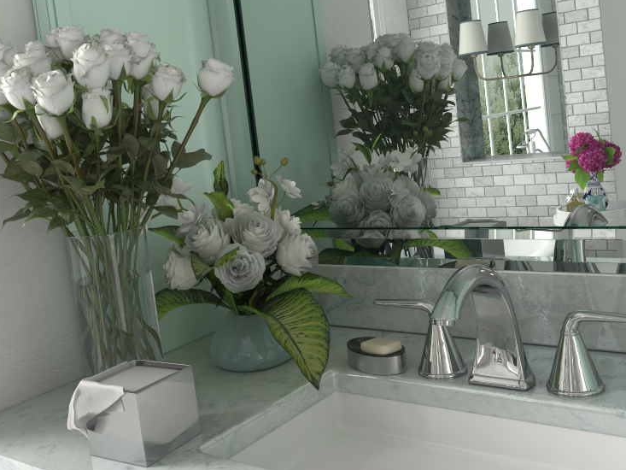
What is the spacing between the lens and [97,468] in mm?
1075

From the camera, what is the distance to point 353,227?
1.58m

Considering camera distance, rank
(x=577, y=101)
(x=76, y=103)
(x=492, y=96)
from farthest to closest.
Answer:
1. (x=492, y=96)
2. (x=577, y=101)
3. (x=76, y=103)

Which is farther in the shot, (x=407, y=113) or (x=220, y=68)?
(x=407, y=113)

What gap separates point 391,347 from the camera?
1.32 metres

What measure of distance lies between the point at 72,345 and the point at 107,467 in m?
0.44

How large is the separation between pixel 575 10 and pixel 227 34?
0.75 metres

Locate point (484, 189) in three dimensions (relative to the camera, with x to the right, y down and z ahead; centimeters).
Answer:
(31, -8, 139)

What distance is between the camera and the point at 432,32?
54.5 inches

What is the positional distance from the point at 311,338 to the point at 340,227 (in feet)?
1.20

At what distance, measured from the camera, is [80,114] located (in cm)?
111

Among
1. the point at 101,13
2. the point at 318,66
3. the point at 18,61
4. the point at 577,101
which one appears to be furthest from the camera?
the point at 318,66

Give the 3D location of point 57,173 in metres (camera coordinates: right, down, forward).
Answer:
(-0.37, -0.09, 1.09)

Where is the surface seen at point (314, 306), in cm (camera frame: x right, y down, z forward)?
(0, 12, 131)

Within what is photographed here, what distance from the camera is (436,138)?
1.42 meters

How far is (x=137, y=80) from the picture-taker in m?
1.16

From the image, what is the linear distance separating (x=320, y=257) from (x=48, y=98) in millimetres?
752

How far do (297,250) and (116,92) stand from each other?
1.43ft

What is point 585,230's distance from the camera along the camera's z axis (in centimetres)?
129

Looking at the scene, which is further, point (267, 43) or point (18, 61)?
point (267, 43)

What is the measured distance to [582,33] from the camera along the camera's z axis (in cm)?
124

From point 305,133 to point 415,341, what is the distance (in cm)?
48
